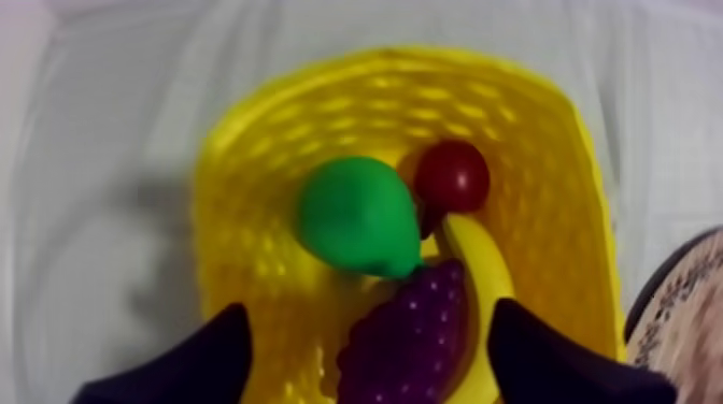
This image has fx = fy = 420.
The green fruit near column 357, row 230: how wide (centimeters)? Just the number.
7.0
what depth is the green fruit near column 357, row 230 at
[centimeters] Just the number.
23.2
